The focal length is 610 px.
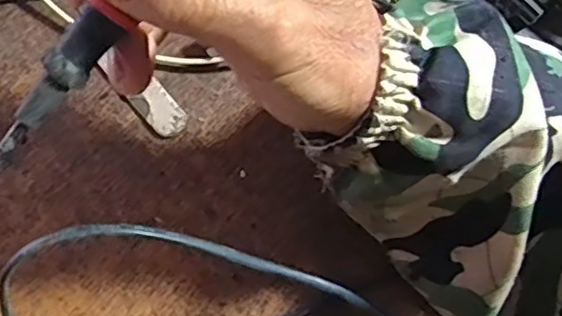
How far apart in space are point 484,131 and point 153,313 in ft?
0.651

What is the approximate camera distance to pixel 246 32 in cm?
19.1

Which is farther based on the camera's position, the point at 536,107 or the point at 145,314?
the point at 145,314

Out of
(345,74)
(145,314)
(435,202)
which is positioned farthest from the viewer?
(145,314)

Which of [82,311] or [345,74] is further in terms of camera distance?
[82,311]

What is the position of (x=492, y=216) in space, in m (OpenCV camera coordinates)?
(0.087, 0.024, 0.248)

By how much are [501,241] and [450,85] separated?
0.231 feet

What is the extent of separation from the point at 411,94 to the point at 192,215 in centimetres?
16.1

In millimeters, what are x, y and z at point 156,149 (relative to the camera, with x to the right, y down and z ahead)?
(-71, -6, 351)

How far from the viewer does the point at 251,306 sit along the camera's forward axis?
0.329 metres

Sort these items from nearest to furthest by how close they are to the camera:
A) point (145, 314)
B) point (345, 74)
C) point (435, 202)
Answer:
point (345, 74) → point (435, 202) → point (145, 314)

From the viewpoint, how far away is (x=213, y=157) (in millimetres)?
350

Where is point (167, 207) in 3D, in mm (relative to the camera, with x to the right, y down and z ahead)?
(-62, 26, 343)

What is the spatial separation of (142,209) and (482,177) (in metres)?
0.186

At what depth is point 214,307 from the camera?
33.0 centimetres

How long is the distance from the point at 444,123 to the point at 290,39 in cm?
7.1

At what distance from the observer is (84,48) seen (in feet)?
0.663

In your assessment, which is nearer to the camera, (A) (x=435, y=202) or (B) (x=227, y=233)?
(A) (x=435, y=202)

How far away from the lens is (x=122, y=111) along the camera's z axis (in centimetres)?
35.6

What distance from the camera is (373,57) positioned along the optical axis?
8.58 inches

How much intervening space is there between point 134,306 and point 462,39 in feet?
0.706

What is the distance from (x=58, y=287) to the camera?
1.096 feet

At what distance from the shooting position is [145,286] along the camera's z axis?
1.095 feet
